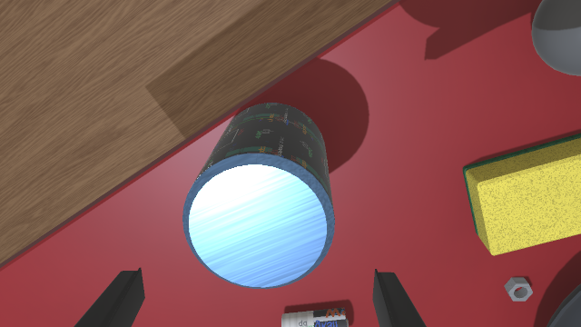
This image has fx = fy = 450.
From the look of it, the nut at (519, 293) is 34.6 cm from the camera.
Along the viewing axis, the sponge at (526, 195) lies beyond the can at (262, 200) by 7.9 cm.
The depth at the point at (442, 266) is 34.4 cm.
